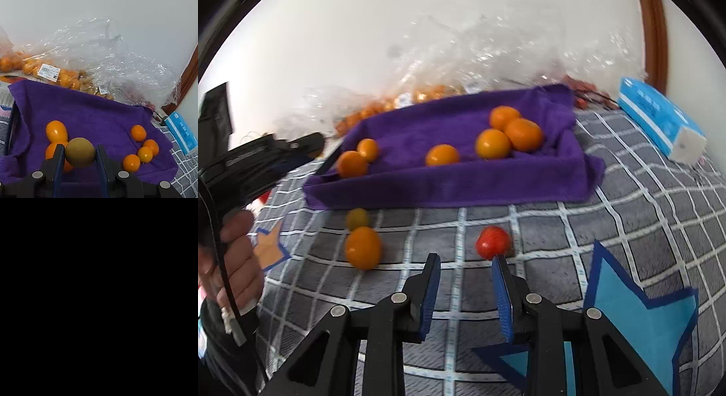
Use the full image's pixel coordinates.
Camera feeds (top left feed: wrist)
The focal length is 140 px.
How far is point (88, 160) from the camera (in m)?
0.109
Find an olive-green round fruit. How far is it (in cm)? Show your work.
Pixel: (79, 152)
Endpoints: (80, 137), (80, 167)
Apparent size = 167 - 137 = 30 px
Real size ≈ 2.5 cm
Distance from the camera = focal length * real size / apparent size = 140 * 2.5 / 30 = 11.7 cm
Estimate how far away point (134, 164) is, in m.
0.210
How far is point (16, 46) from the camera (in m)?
0.360
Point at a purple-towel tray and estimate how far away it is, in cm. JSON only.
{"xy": [93, 112], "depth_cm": 32.4}
